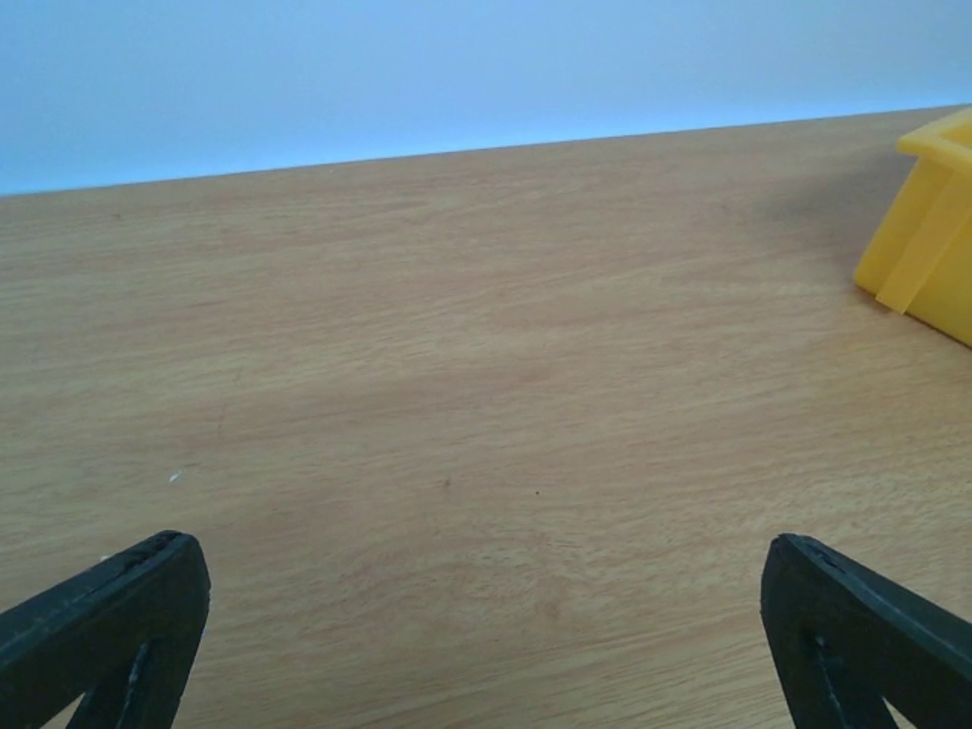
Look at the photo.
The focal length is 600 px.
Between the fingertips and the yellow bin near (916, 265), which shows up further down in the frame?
the fingertips
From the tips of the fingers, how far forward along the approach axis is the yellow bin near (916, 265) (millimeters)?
197 millimetres
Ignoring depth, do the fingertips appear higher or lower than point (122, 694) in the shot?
higher
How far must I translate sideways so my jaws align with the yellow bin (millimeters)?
right by 198 millimetres
